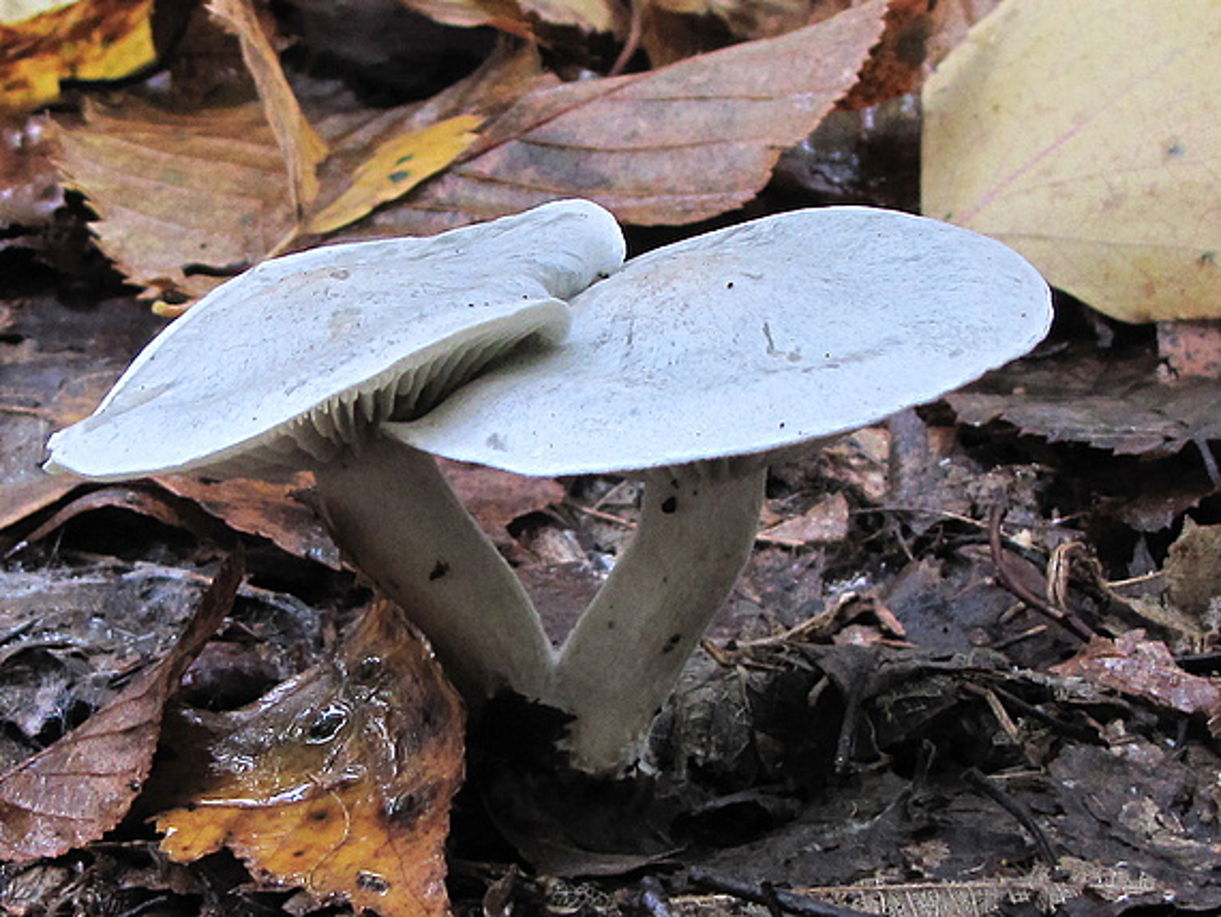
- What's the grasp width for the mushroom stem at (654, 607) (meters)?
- About 0.009 m
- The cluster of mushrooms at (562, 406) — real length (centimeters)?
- About 7.7 cm
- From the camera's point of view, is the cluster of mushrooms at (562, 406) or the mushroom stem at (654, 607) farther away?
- The mushroom stem
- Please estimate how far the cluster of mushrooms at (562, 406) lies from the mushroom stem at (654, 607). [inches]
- About 1.2 in
